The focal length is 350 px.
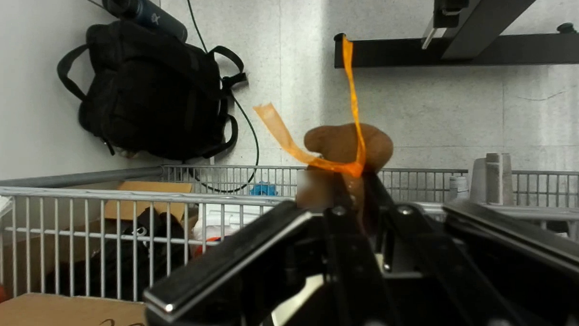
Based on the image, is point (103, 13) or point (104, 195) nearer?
point (104, 195)

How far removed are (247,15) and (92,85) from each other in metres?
0.53

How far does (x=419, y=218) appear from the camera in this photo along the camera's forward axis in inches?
4.71

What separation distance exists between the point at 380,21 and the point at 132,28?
2.177 feet

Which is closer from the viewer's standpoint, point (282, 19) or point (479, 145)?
point (479, 145)

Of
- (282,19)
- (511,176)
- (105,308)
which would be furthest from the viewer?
(282,19)

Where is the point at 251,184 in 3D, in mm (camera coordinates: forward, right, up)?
(1098, -119, -66)

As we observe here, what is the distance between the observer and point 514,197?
2.730ft

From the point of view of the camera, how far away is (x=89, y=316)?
1.135 ft

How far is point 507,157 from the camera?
2.548 feet

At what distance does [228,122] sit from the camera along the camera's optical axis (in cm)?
114.2

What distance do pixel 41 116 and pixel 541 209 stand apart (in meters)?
0.86

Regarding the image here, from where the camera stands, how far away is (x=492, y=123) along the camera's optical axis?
3.093 feet

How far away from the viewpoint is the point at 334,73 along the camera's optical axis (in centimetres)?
104.9

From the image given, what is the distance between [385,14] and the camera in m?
1.01

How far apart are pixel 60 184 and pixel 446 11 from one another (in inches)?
28.73

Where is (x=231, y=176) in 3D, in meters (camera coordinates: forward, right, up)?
(1.119, -0.184, -0.044)
